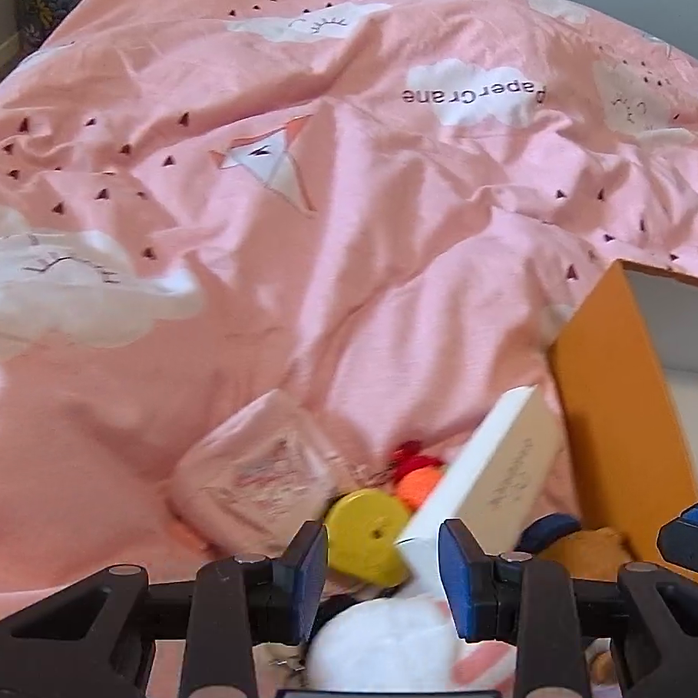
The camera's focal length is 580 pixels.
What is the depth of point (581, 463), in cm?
38.4
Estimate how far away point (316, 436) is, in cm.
32.2
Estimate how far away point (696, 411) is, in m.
0.458
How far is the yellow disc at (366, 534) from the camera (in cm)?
30.9
